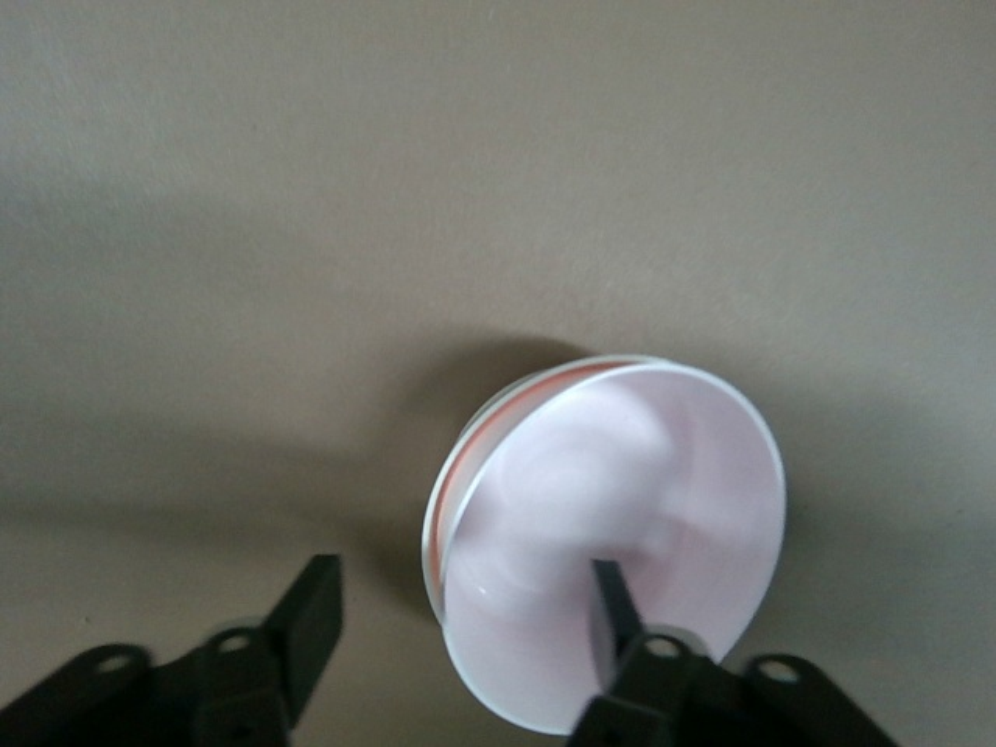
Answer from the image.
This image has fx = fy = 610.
1. how much distance between gripper fingers and the pink bowl at (623, 498)
[cm]
I'd put it at 8.7 cm.
